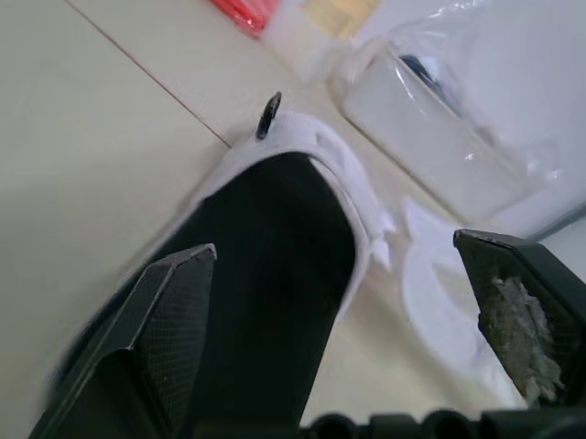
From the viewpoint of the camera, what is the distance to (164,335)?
6.8 centimetres

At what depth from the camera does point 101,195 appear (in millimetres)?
151

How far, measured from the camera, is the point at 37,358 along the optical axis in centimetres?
10.4

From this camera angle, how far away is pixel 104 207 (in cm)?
14.8

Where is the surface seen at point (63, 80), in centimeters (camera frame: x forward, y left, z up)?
(17.2, 11.4, 7.0)

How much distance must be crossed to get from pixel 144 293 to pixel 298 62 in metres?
0.400

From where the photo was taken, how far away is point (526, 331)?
0.069 m

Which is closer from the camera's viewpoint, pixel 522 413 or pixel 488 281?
pixel 522 413

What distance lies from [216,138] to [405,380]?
19.5 cm

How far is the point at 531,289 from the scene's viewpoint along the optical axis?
6.7cm

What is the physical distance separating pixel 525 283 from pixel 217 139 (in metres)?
0.202

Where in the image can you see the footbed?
(265, 239)

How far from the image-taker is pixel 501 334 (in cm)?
7.8

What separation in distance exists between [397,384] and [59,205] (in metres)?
0.201

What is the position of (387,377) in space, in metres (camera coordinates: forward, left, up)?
(0.211, -0.055, -0.092)

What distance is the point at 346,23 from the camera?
427 mm

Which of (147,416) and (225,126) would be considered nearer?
(147,416)
